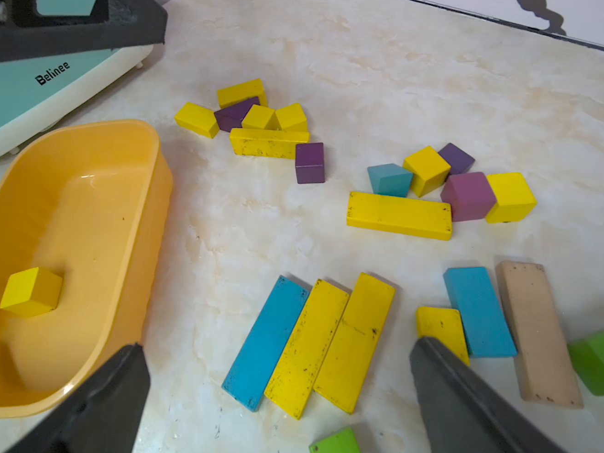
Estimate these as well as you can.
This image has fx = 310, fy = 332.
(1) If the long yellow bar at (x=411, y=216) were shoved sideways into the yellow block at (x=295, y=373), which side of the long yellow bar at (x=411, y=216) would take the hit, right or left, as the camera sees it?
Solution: left
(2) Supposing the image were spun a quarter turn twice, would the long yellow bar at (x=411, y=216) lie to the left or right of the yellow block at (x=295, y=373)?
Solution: left
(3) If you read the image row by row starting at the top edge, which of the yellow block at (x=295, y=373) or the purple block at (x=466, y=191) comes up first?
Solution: the purple block
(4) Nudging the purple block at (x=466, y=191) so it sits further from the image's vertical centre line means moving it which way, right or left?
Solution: right
